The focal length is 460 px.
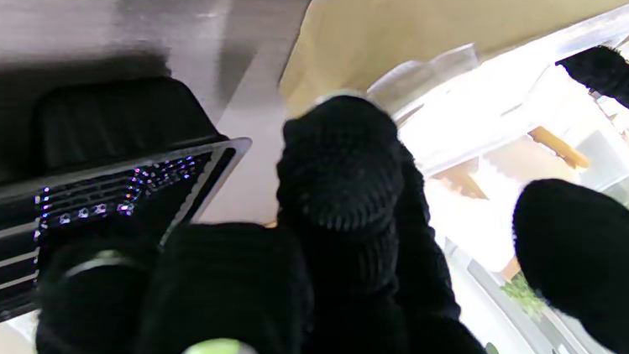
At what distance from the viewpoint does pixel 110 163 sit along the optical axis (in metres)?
0.132

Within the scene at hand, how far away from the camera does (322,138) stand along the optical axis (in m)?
0.069

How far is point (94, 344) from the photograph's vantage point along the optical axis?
0.205 ft

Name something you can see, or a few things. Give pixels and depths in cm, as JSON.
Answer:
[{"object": "tan wall", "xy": [462, 13], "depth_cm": 15.4}]

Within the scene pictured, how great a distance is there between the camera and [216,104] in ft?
0.677

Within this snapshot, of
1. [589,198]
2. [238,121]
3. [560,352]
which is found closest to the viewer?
[589,198]

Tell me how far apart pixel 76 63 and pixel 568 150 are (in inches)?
35.20

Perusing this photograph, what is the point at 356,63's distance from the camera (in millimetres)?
153

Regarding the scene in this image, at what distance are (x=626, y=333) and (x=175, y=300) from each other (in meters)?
0.064

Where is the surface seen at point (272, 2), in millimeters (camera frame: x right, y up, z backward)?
(-15, 62, -157)

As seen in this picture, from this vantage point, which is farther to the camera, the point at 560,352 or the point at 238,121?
the point at 560,352

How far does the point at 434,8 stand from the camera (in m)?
0.152

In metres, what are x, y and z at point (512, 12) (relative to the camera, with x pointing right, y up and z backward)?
(0.068, 0.057, -0.158)

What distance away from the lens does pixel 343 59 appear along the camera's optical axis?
156 millimetres

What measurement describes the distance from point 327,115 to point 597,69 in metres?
0.204

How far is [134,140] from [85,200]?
0.029 meters

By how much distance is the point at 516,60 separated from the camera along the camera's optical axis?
0.151m

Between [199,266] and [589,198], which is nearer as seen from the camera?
[199,266]
